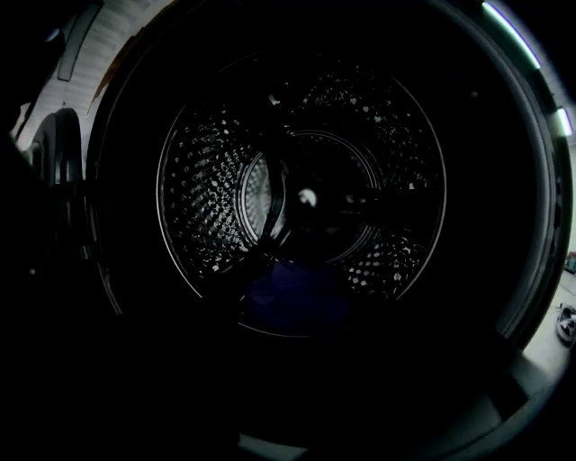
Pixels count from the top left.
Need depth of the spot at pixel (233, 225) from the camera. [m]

Approx. 0.488 m.

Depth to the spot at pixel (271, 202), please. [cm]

Approx. 52.6 cm.

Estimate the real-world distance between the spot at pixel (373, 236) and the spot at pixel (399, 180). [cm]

Approx. 20.3 cm.

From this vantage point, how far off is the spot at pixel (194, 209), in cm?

Approx. 34.2 cm.

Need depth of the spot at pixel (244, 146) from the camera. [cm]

Approx. 43.6 cm.

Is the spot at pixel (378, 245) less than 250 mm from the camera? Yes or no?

No.

